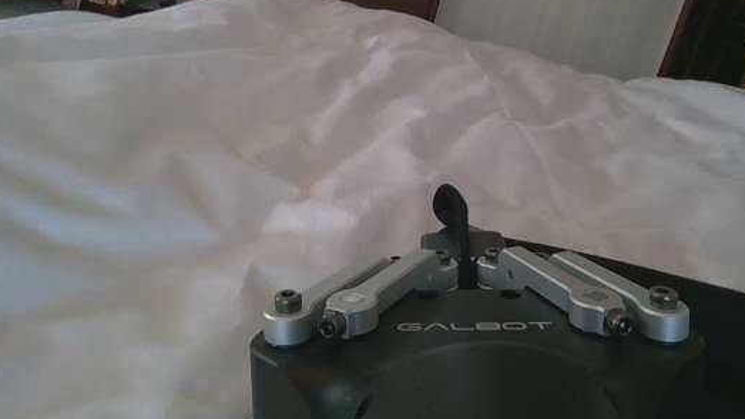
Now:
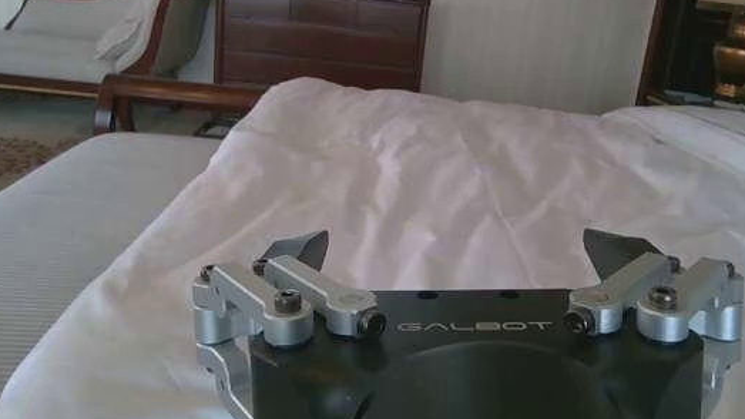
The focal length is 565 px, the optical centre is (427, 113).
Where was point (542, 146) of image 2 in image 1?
[560, 81]
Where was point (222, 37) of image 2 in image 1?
out of view
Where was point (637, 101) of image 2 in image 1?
hidden
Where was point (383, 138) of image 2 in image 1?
[380, 41]
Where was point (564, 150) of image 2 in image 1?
[585, 90]
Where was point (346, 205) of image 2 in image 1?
[321, 72]
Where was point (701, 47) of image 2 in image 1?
[727, 49]
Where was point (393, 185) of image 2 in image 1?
[384, 71]
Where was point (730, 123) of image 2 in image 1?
out of view
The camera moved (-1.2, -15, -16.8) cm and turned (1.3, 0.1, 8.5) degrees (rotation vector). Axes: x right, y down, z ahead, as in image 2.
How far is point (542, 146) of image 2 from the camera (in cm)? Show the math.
Same point in image 1: (560, 81)
Lens distortion: small
Without the rotation = (560, 81) rotated by (-1.3, -0.1, -8.5) degrees = (554, 75)
Parallax in y = 75 - 146 = -71 px
Pixels from centre = 75 - 113 = -38 px
Depth = (focal length · move down - pixels from centre · move ahead) / parallax = (565 · (-15) - (-38) · (-16.8)) / (-71) = (-8475 - 638.4) / (-71) = -9113.4 / (-71) = 128.4 cm
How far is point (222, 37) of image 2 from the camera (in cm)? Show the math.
Same point in image 1: out of view, so can't triangulate
Depth ≈ 304.9 cm
